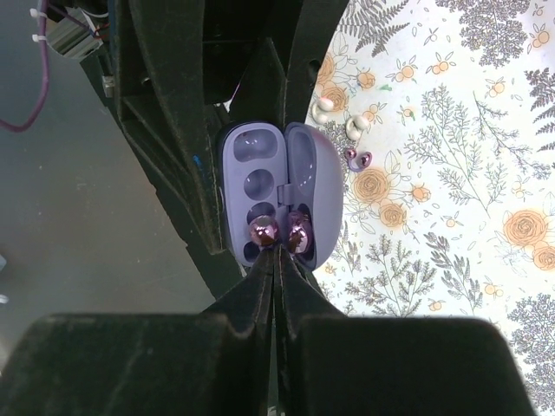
[request] Estimate the straight-line distance from the gripper tips to the charging case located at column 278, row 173. [millimetres]
[reply] 36
